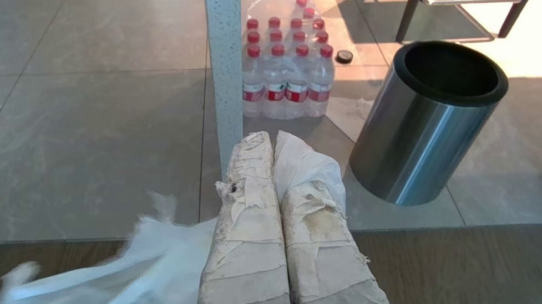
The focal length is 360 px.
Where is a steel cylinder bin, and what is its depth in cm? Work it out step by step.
Location: (398, 172)
Edge pixels: (372, 193), (467, 48)
Size in pixels = √((467 − 372)² + (193 − 48)²) = 173 px
Actual size ≈ 37.1 cm
Distance from the camera = focal length × actual size / size in pixels = 360 × 37.1 / 173 = 77.2 cm
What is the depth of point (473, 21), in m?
1.40
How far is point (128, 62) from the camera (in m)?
1.25
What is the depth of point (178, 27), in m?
1.38
